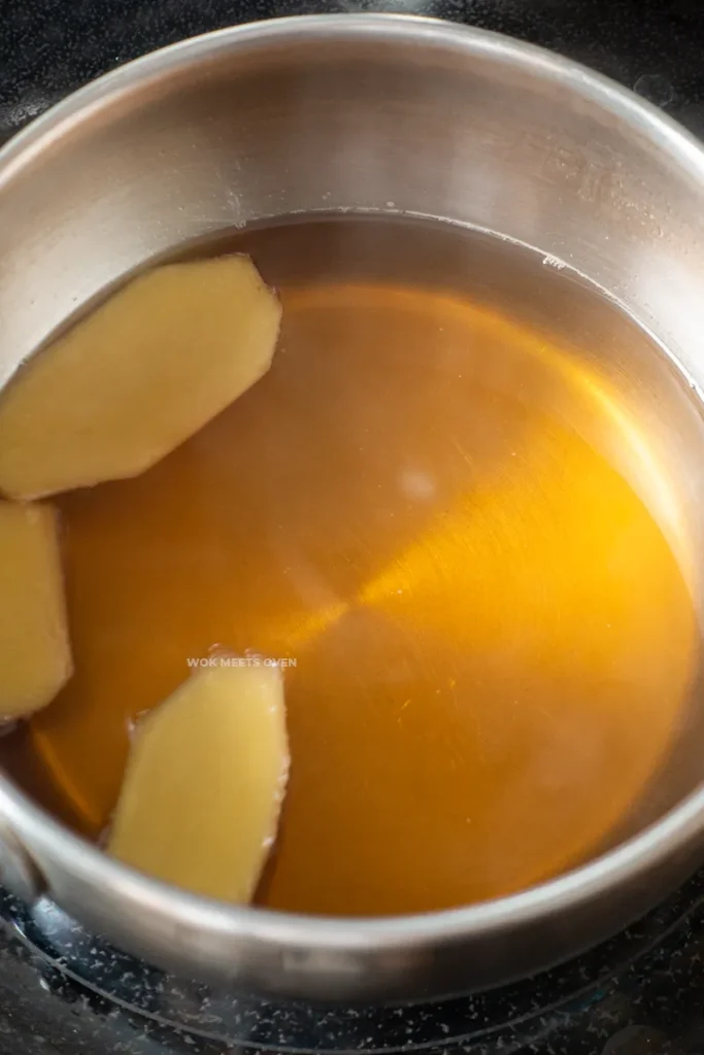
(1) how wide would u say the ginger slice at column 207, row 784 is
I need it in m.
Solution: 0.032 m
